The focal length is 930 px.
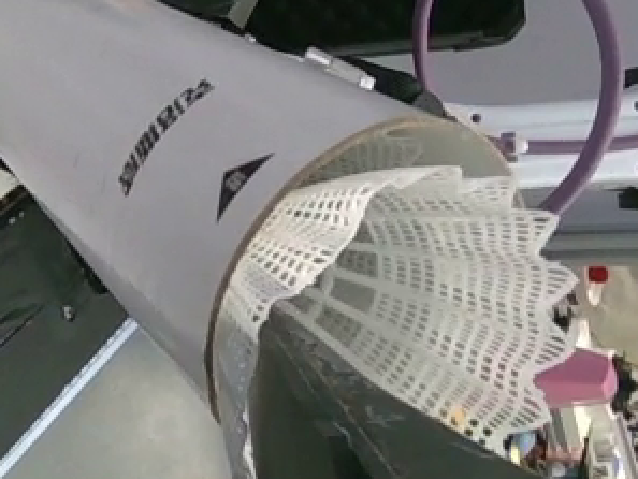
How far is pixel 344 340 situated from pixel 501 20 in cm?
52.7

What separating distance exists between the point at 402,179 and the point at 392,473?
0.281 feet

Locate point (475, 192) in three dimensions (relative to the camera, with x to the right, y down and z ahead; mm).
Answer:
(26, -8, 167)

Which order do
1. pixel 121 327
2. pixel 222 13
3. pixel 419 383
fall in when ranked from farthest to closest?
pixel 121 327 → pixel 222 13 → pixel 419 383

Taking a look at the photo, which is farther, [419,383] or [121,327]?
[121,327]

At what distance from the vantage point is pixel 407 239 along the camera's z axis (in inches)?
6.93

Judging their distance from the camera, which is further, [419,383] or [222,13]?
[222,13]

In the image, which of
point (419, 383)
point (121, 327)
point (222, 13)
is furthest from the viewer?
point (121, 327)

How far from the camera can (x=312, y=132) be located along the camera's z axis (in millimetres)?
146

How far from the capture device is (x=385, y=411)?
101mm

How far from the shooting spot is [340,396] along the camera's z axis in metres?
0.105

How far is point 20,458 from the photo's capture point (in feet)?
1.842

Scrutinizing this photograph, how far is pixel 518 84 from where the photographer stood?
34.48 inches

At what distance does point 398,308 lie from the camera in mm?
179

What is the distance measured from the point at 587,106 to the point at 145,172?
42.3cm

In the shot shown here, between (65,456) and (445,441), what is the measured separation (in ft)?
1.801

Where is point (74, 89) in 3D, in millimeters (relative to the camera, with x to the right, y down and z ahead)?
(-52, -32, 190)

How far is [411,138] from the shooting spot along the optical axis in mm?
156

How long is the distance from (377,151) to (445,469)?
80 millimetres

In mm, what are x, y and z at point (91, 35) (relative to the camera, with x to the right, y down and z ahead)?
(-51, -46, 201)

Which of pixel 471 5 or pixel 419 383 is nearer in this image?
pixel 419 383

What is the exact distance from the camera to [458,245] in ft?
0.567

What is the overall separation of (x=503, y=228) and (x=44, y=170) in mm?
95
